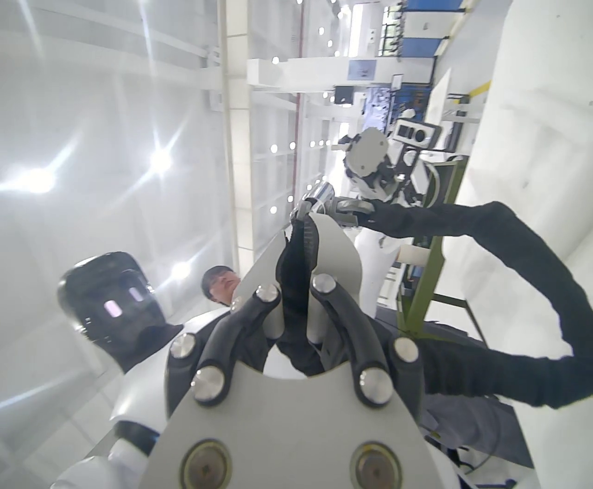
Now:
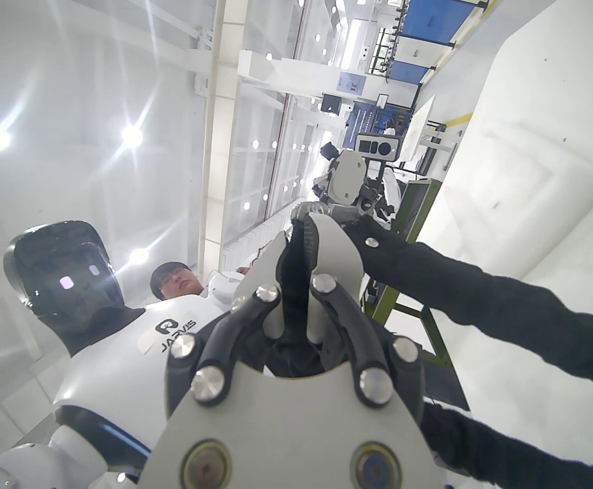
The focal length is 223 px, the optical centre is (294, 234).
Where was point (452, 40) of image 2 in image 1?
[462, 5]
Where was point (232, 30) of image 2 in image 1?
[236, 42]
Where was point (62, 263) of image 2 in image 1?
[108, 290]
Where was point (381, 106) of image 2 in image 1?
[397, 87]
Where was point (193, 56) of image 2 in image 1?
[204, 75]
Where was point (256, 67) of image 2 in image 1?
[264, 73]
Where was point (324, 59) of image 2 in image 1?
[331, 51]
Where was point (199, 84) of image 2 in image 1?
[213, 100]
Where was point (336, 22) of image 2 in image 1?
[337, 12]
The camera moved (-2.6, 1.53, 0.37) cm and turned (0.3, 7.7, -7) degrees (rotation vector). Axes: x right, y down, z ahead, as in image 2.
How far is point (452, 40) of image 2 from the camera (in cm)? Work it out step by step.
Match in image 1: (462, 5)
Lens distortion: too large to triangulate
Depth ≈ 297.3 cm
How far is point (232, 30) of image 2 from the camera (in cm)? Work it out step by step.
Match in image 1: (236, 42)
Lens distortion: too large to triangulate
Depth ≈ 351.9 cm
